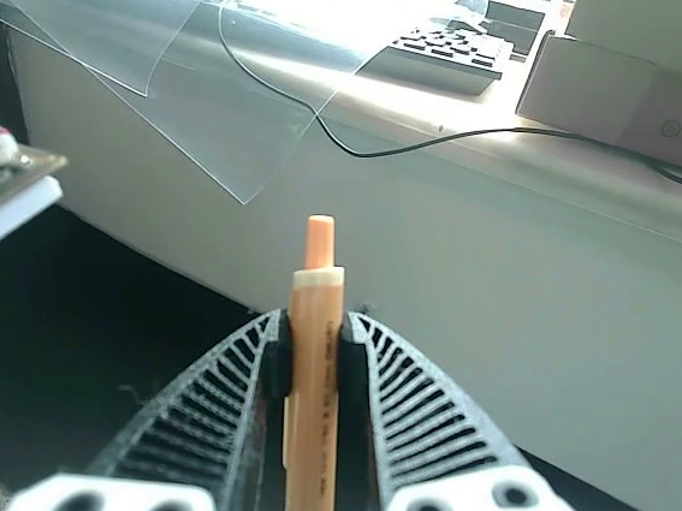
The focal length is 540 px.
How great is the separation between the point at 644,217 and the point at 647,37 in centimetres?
10.4

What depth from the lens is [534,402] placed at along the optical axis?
437 millimetres

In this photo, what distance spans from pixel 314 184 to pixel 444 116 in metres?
0.12

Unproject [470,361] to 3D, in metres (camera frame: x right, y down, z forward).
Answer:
(0.108, 0.088, 0.452)

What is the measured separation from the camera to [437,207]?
1.284ft

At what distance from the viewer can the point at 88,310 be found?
537 millimetres

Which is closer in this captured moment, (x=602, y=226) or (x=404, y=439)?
(x=404, y=439)

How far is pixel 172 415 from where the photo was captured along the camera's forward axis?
96 millimetres

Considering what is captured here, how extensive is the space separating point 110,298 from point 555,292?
16.55 inches

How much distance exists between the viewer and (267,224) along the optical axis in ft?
1.60

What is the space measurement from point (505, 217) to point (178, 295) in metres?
0.35

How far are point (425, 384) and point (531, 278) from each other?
303mm

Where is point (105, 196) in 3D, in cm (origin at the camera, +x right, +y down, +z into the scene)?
(-25.8, -6.5, 60.2)

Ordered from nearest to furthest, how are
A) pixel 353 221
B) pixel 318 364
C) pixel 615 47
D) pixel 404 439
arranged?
pixel 404 439
pixel 318 364
pixel 615 47
pixel 353 221

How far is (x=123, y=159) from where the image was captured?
55.2 cm

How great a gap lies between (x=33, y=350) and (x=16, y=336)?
2.8 centimetres

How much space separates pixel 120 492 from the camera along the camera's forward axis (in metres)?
0.08

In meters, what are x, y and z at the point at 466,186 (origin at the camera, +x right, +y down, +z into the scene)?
(0.087, -0.048, 0.373)

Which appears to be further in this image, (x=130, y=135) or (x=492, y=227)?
(x=130, y=135)

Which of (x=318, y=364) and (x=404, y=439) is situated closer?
(x=404, y=439)

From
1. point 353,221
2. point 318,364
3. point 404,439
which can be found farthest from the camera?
point 353,221

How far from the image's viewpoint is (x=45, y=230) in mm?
630

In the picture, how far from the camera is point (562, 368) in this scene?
1.338ft
